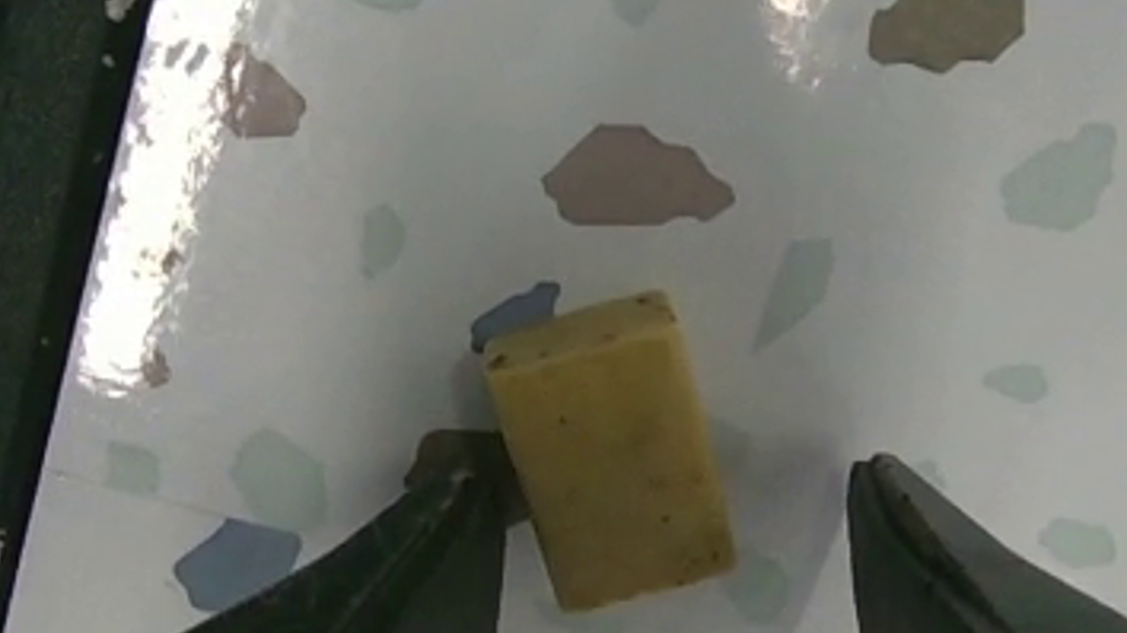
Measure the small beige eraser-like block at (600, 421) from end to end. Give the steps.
Real size ~ 3.3 cm
Edges: (573, 312), (643, 593)
Size in the image = sqrt((643 - 573)**2 + (593 - 312)**2) = 290 px
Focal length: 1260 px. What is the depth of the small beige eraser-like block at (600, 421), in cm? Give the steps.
Distance = focal length * real size / size in the image = 1260 * 3.3 / 290 = 14.3 cm
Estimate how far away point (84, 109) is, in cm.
13.0
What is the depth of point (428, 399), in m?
0.148
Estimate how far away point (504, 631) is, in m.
0.161
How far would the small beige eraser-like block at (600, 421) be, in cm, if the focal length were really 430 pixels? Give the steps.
Distance = focal length * real size / size in the image = 430 * 3.3 / 290 = 4.9 cm
